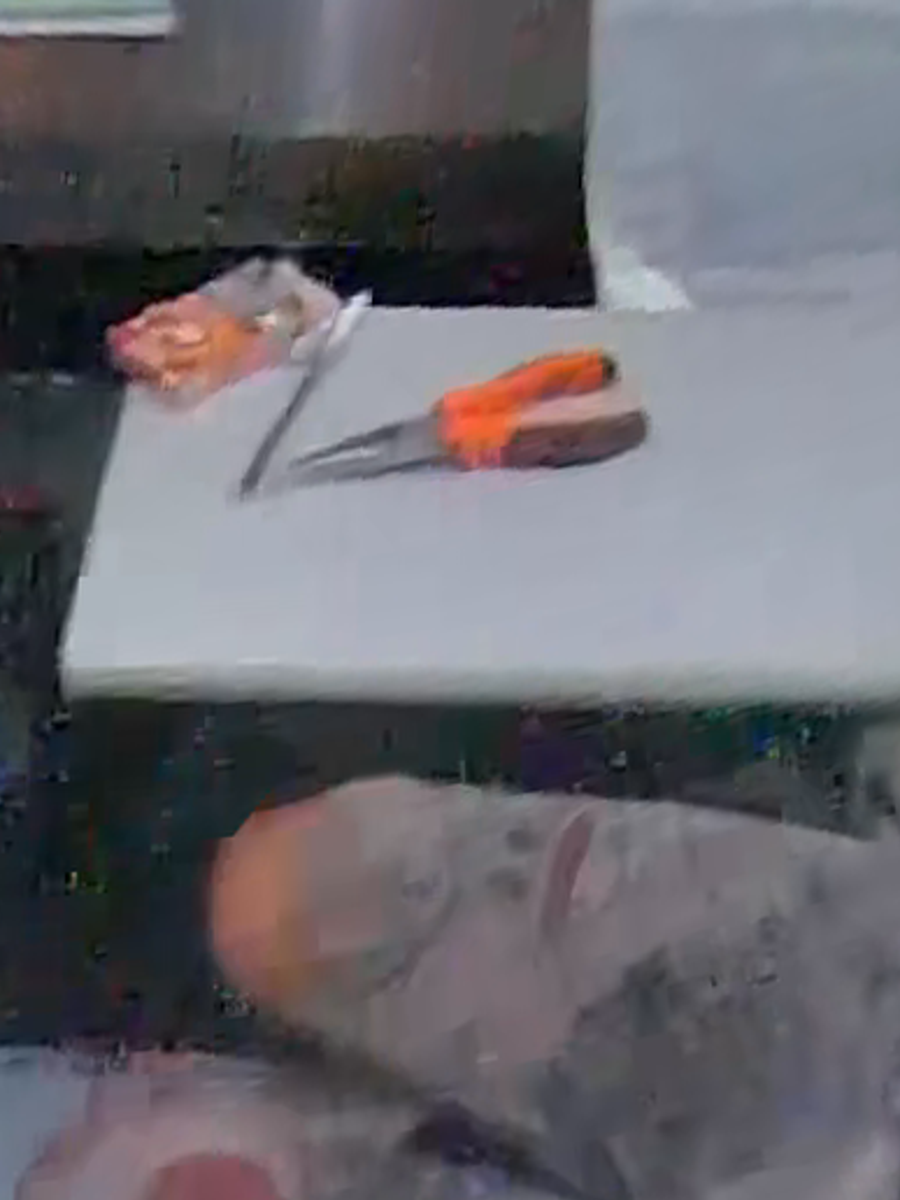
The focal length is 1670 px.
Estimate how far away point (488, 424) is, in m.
0.701
